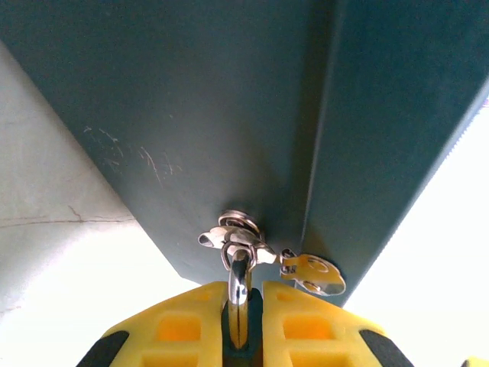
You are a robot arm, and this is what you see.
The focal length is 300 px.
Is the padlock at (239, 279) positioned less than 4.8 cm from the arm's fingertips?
yes
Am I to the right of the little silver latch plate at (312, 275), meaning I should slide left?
no
